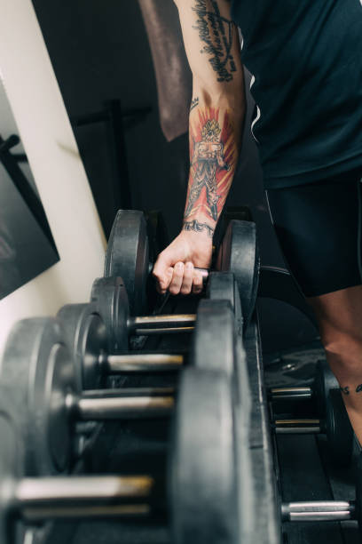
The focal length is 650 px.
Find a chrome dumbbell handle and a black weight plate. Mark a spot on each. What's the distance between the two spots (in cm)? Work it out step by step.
Chrome dumbbell handle: at (318, 510), depth ≈ 116.0 cm
Black weight plate: at (241, 262), depth ≈ 108.2 cm
Offset in the image plane ≈ 46.4 cm
Depth offset = 116.0 − 108.2 = 7.8 cm
Total distance = √(offset in the image plane² + depth offset²) = √(46.4² + 7.8²) = 47.1 cm
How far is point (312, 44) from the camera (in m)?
1.018
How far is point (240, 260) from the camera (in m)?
1.083
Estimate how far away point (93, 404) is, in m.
0.803
